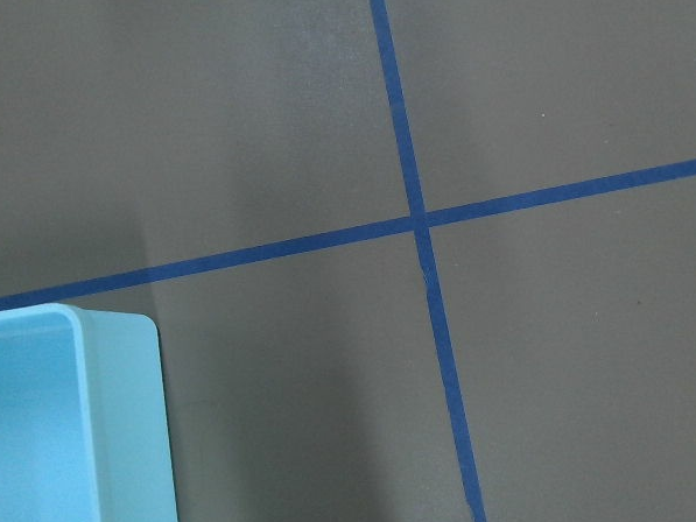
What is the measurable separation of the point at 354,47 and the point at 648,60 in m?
0.200

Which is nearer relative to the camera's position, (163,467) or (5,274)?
(163,467)

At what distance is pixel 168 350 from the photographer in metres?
0.374

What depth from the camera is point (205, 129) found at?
14.99 inches

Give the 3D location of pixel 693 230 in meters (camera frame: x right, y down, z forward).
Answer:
(0.228, -0.020, 0.350)

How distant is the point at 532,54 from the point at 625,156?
0.309ft

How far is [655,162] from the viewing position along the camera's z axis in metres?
0.354

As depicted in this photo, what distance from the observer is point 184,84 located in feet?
1.260

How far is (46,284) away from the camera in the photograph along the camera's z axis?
384 mm

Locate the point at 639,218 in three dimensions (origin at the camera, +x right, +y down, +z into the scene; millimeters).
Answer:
(194, -28, 353)

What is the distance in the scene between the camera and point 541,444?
350 millimetres

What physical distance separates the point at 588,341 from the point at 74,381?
0.348 meters

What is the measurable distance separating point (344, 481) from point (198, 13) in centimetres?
34.3

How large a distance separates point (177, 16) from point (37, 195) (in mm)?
163

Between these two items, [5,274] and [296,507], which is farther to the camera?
[5,274]

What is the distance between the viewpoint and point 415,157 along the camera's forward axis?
368 millimetres

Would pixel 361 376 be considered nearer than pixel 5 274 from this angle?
Yes

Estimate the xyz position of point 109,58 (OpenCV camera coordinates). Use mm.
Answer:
(-173, -146, 390)

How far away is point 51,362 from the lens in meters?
0.375

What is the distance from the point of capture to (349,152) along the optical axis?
372 millimetres

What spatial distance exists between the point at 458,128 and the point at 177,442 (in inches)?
11.32
